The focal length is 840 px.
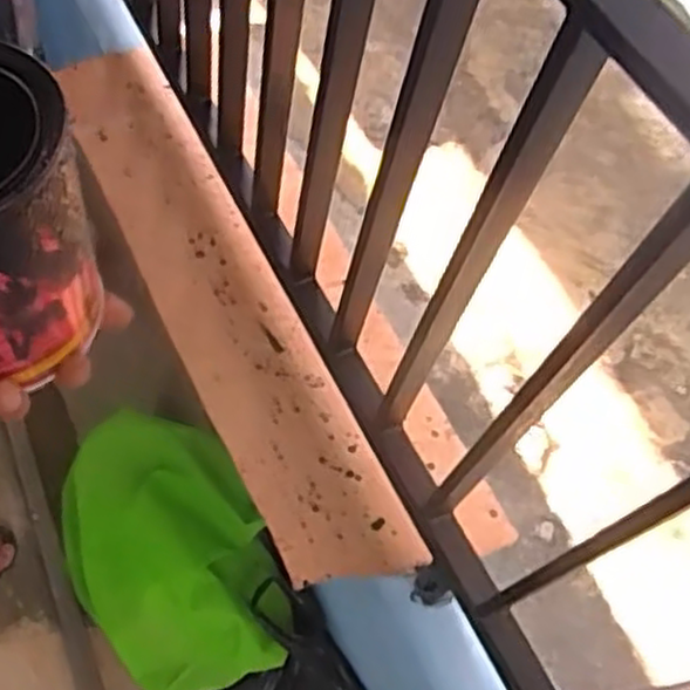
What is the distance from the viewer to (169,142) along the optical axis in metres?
1.231

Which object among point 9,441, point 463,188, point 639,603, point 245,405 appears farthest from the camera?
point 463,188

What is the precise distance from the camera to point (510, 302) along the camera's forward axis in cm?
183.1

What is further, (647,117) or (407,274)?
(647,117)

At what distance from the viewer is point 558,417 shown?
5.637 feet

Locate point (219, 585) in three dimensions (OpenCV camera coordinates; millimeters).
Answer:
(-170, 323, 1112)

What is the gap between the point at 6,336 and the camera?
0.340 metres

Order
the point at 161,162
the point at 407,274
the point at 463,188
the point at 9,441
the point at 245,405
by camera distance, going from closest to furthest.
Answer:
1. the point at 245,405
2. the point at 161,162
3. the point at 9,441
4. the point at 407,274
5. the point at 463,188

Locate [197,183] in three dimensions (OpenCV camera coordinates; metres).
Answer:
(-0.215, -0.233, 1.194)

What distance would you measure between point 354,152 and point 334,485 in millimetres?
1184

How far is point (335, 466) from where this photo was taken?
1020mm

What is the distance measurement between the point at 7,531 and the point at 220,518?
447mm

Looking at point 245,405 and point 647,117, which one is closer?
point 245,405

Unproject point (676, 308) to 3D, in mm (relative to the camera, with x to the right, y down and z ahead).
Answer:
(673, -74, 1919)

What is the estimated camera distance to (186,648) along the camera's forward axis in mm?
1130

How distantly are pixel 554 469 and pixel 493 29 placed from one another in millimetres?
1202

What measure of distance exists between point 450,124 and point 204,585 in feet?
4.406

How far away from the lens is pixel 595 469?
1729mm

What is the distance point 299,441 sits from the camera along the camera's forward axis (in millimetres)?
1032

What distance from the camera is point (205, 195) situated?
1.183 m

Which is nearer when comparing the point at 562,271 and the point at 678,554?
the point at 678,554

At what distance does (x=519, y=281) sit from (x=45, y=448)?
3.441 feet

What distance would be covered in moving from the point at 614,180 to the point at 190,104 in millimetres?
1238
